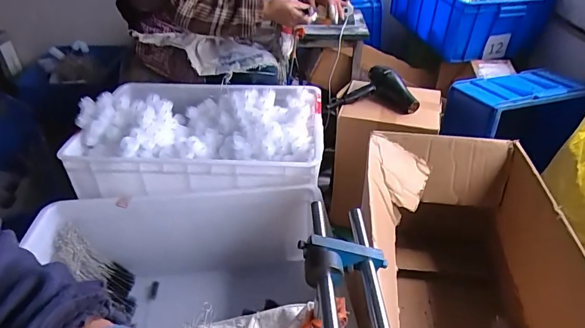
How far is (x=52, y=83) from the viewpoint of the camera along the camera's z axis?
2.174 meters

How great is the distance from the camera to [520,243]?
0.772m

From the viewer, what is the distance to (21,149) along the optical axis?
1.627m

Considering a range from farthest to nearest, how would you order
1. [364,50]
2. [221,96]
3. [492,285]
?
[364,50], [221,96], [492,285]

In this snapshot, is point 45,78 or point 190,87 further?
point 45,78

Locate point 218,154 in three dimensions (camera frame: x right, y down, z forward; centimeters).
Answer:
(-18.9, -2.4, 105.1)

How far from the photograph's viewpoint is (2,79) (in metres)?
2.334

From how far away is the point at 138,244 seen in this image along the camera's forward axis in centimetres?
99.1

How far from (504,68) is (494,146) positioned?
95.5cm

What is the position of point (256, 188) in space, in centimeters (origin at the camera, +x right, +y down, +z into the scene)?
(-8.2, 5.6, 93.3)

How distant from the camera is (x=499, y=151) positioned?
87.6 centimetres

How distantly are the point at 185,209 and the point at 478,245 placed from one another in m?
0.662

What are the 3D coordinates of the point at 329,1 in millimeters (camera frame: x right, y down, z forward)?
(112, -494, 1243)

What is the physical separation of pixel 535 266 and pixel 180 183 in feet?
2.413

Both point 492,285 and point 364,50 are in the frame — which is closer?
point 492,285

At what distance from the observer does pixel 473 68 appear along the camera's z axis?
1.708 meters

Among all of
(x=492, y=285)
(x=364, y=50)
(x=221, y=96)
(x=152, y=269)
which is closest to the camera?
(x=492, y=285)

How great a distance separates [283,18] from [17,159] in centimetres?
119.9

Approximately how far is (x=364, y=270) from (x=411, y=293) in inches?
21.14

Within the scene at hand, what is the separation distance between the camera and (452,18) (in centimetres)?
171.8

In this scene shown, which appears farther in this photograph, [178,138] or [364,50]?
[364,50]

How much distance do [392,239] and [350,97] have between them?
630 millimetres

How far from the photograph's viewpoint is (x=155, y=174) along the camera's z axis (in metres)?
0.941
